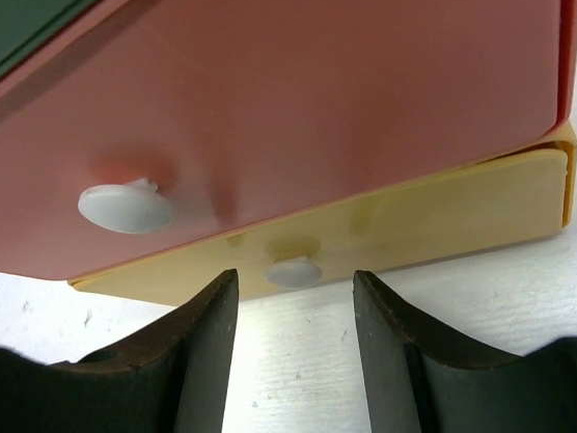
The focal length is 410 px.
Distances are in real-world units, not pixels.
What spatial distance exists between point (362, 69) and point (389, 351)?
6.0 cm

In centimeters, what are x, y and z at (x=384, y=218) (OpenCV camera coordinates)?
(2.9, 0.1, 12.1)

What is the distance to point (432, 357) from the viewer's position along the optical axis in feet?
0.234

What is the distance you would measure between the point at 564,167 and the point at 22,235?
0.149m

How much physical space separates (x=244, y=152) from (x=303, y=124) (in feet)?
0.051

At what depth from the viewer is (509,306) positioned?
146 millimetres

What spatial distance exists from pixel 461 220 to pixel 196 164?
8.1 cm

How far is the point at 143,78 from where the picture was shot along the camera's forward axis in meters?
0.066

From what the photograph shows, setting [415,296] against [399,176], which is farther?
[415,296]

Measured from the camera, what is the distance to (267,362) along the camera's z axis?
0.193 metres

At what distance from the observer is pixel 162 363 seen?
72 mm

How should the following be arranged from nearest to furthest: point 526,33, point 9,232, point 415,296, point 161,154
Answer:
point 526,33
point 161,154
point 9,232
point 415,296

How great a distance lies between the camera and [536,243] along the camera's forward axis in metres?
0.147

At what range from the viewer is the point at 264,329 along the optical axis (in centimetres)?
20.1

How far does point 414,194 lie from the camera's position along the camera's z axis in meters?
0.108

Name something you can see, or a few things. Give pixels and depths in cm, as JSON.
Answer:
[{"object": "yellow drawer", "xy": [449, 213], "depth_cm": 11.9}]

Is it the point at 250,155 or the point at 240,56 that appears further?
the point at 250,155

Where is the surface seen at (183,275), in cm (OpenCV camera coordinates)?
(-4.3, 2.4, 16.7)
